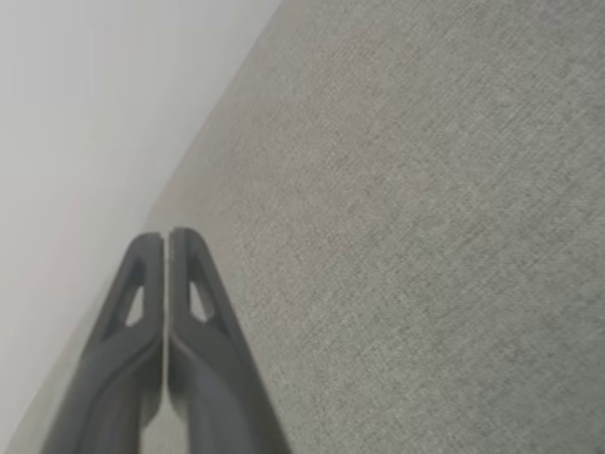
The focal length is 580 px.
Pick the farther one: the spot at pixel <585, 168> or the spot at pixel <358, 257>. Tell me briefly. Answer: Looks like the spot at pixel <358, 257>.
Depth ordering question: the spot at pixel <285, 299> in front of the spot at pixel <541, 34> relative to the camera? True or false? Answer: false
Depth-wise, which is further back, the spot at pixel <300, 31> or the spot at pixel <232, 15>? Tell me briefly. Answer: The spot at pixel <232, 15>, by depth.
From the camera, how far is the spot at pixel <497, 169> in cm? Tell me briefly. Answer: Around 20.1 centimeters.
How far do you reckon the spot at pixel <585, 168> is from the spot at pixel <541, 34> in cm? Tell me briefly. Answer: About 5.1 centimeters apart.
need distance the spot at pixel <232, 15> to the spot at pixel <300, 31>
I need it in cm. Tell me briefly. Answer: approx 26.1 centimeters
